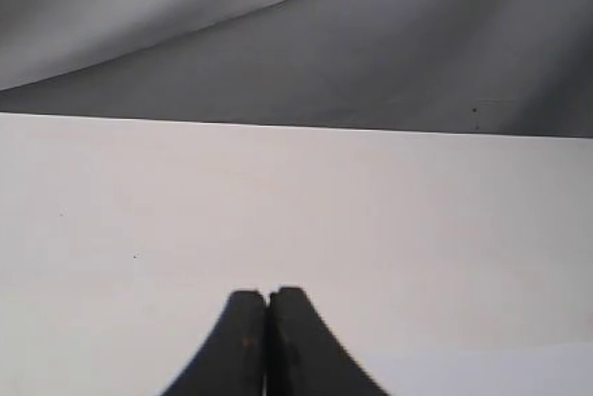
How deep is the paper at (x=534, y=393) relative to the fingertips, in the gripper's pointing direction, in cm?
Around 26.7 centimetres forward.
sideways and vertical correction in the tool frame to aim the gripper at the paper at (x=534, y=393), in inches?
To center the paper at (x=534, y=393) on the tool axis, the gripper moves 7.0 inches to the right and 8.4 inches down.
